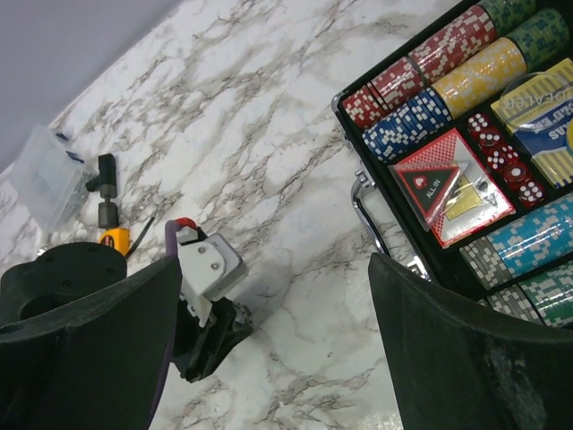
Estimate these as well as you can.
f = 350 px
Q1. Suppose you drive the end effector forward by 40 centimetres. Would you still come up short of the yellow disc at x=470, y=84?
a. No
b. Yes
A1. a

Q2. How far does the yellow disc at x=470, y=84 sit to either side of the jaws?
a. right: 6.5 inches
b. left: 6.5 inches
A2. a

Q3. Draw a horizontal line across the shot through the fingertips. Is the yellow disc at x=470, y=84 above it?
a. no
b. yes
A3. b

